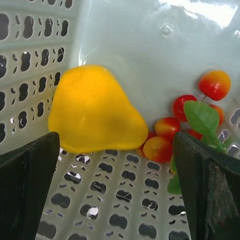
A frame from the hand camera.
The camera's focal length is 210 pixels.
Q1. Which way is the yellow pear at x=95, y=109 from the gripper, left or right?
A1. left

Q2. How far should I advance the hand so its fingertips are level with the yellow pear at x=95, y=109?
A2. roughly 21 millimetres

